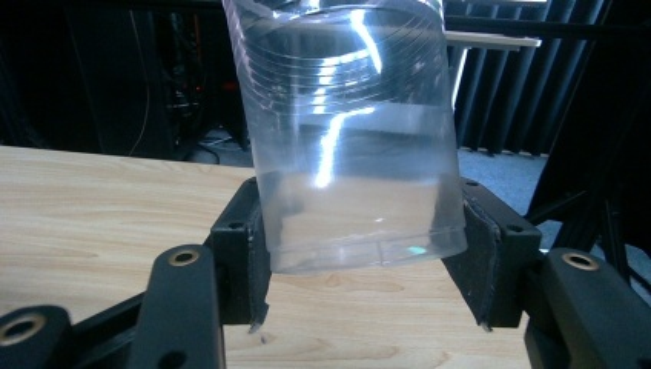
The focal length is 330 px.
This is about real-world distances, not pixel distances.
What is the direct line distance between the spot at (x=373, y=96) and the spot at (x=370, y=25)? Answer: 1.4cm
Compare the depth of the spot at (x=214, y=100) and the spot at (x=370, y=25). Which is farther? Answer: The spot at (x=214, y=100)
Please report the distance between the lens and the spot at (x=92, y=62). Answer: 124.5cm
